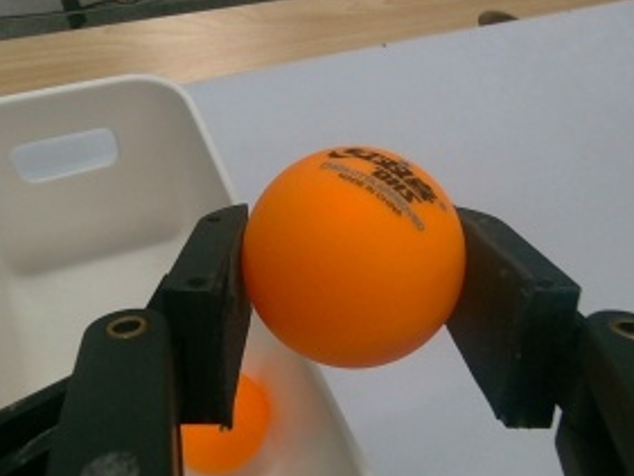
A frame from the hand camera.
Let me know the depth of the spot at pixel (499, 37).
Approximately 41.2 cm.
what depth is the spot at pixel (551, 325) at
Approximately 7.5 cm.
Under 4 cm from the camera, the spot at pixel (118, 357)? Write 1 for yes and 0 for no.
0
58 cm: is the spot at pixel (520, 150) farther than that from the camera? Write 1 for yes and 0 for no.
0
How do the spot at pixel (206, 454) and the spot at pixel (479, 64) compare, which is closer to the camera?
The spot at pixel (206, 454).
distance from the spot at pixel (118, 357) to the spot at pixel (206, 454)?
Approximately 13.5 cm.
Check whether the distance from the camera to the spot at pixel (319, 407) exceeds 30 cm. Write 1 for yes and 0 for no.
0
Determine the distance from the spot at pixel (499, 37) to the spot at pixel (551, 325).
Approximately 40.0 cm.
